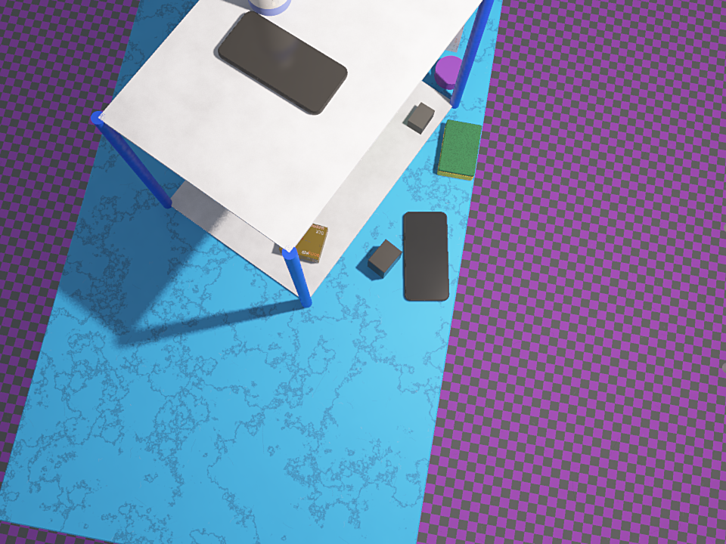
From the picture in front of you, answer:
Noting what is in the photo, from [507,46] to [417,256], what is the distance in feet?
3.741

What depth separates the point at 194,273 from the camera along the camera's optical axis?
1.118 meters

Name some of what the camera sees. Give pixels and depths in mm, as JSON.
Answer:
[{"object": "cylinder", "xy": [447, 72], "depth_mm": 1179}, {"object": "phone", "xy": [283, 63], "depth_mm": 837}]

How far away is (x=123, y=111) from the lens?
0.829 metres

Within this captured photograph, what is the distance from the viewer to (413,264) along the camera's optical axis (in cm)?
111.9

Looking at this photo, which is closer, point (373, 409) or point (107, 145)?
point (373, 409)

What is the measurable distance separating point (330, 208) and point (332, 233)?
4.3 cm

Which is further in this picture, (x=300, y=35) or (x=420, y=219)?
(x=420, y=219)

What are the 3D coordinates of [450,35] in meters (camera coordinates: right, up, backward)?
(0.106, 0.287, -0.858)

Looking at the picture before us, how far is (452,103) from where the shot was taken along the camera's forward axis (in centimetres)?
117.1

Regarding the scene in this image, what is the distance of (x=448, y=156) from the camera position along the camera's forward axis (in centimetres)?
114.1

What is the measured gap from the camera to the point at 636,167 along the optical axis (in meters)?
1.948

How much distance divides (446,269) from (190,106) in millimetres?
480

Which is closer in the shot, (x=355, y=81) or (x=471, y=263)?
(x=355, y=81)

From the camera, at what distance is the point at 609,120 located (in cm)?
197.7

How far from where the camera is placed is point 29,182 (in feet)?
6.264

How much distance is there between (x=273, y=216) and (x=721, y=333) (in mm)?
1491

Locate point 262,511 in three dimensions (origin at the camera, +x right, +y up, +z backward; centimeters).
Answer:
(-14.9, -35.2, -104.2)
